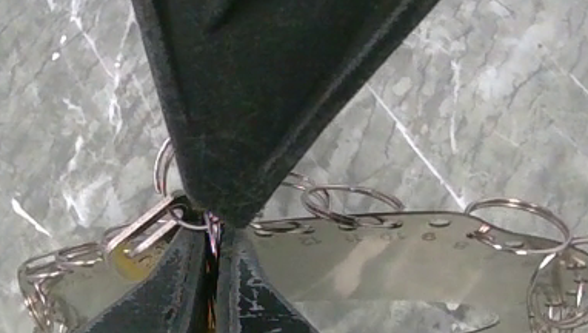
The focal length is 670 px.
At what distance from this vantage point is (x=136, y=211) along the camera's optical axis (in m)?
0.29

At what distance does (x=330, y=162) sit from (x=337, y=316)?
2.65 inches

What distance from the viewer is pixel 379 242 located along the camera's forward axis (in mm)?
274

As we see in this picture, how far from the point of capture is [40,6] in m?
0.35

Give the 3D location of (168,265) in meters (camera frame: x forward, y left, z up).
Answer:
(0.113, 0.022, -0.017)

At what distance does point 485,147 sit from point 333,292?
0.296ft

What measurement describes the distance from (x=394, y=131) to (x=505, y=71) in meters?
0.06

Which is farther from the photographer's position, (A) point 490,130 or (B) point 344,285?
(A) point 490,130

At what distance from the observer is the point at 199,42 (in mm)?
99

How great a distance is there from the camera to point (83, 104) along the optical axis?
0.32m

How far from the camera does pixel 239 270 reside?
0.369 feet

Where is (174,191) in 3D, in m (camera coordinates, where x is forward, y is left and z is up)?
(0.291, 0.053, -0.011)

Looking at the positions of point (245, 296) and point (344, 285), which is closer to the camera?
point (245, 296)

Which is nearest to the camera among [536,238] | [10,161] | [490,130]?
[536,238]

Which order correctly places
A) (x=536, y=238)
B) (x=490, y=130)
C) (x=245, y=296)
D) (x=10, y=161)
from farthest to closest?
(x=10, y=161) → (x=490, y=130) → (x=536, y=238) → (x=245, y=296)

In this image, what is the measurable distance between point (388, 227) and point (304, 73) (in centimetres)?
18.3

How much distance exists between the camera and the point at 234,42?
3.90 inches

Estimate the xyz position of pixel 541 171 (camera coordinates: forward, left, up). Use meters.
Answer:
(0.282, -0.101, -0.002)

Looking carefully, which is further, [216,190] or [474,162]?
[474,162]

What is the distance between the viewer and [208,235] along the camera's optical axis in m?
0.13

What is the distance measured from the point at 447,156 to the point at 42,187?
0.605ft

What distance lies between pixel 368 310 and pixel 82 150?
15.2 centimetres

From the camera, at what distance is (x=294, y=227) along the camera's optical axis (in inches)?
11.00
